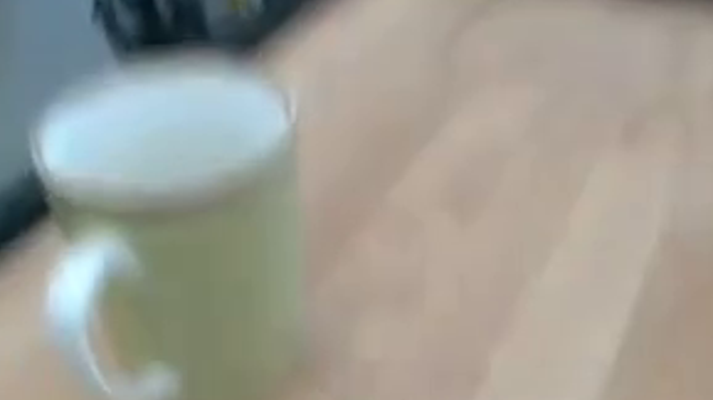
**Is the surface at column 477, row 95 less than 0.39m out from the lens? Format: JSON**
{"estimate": false}

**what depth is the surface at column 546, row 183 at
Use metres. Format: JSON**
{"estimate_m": 0.473}

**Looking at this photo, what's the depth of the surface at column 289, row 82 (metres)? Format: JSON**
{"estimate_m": 0.581}

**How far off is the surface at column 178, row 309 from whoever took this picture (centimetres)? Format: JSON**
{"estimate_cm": 29.0}

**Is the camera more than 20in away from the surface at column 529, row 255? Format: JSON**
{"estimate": false}

